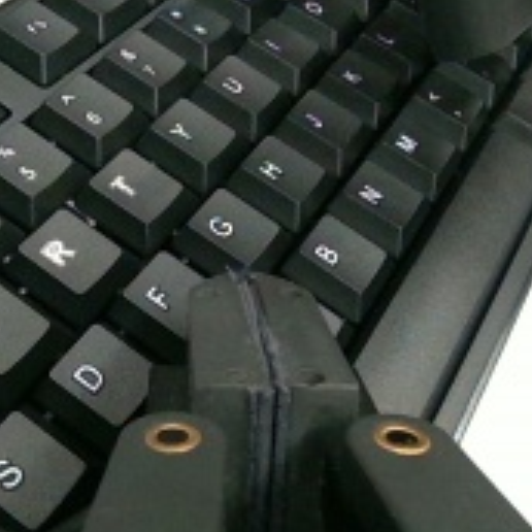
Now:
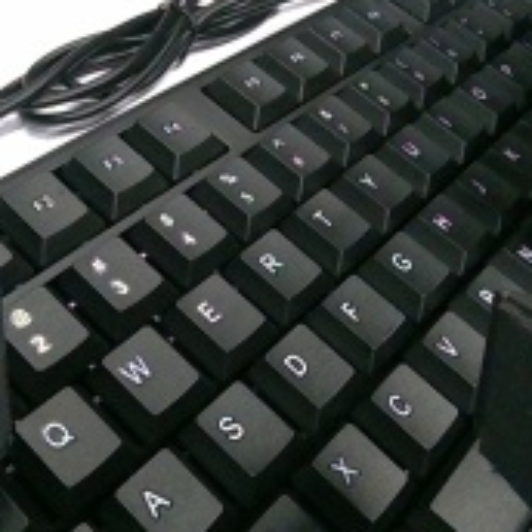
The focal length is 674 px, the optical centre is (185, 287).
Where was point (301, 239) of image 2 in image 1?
[97, 216]
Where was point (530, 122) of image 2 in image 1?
[373, 35]
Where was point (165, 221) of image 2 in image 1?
out of view
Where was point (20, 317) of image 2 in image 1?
out of view
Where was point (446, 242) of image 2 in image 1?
[276, 194]
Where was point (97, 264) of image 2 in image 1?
out of view
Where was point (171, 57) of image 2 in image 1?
out of view
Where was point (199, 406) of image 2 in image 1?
out of view
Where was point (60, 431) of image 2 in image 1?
out of view
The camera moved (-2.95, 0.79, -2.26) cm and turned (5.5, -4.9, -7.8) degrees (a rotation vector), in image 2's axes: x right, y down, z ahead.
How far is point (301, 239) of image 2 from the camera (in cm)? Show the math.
Same point in image 1: (97, 216)
Lens distortion: small
With the camera's turn undone = (97, 216) rotated by (-5.5, 4.9, 7.8) degrees = (161, 274)
Parallax in x = 161 - 301 = -140 px
Pixels from centre = 161 - 185 = -24 px
Depth = (focal length · move right - pixels from centre · move ahead) / parallax = (674 · (-2.95) - (-24) · (-2.26)) / (-140) = (-1988.3 - 54.24) / (-140) = -2042.54 / (-140) = 14.6 cm
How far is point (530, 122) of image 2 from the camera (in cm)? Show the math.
Same point in image 1: (373, 35)
Lens distortion: small
With the camera's turn undone = (373, 35) rotated by (-5.5, 4.9, 7.8) degrees = (459, 131)
Parallax in x = 459 - 530 = -71 px
Pixels from centre = 459 - 185 = 274 px
Depth = (focal length · move right - pixels from centre · move ahead) / parallax = (674 · (-2.95) - 274 · (-2.26)) / (-71) = (-1988.3 - (-619.24)) / (-71) = -1369.06 / (-71) = 19.3 cm
